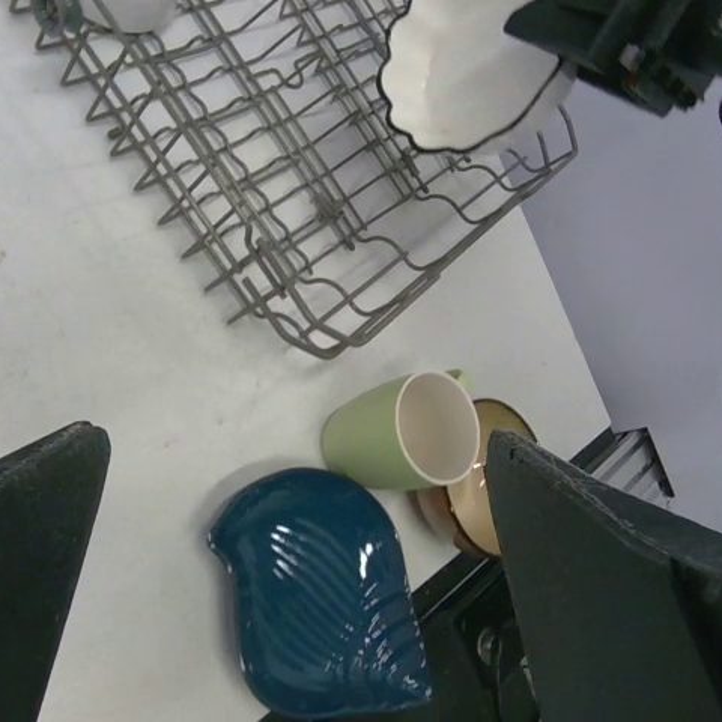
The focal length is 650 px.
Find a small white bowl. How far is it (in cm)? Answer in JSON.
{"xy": [476, 89], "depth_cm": 42.5}
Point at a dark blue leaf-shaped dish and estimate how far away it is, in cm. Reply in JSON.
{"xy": [303, 540], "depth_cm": 44.8}
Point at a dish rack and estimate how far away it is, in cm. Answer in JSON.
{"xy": [330, 217], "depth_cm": 57.0}
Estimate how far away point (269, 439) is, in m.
0.490
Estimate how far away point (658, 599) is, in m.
0.073
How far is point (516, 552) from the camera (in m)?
0.125
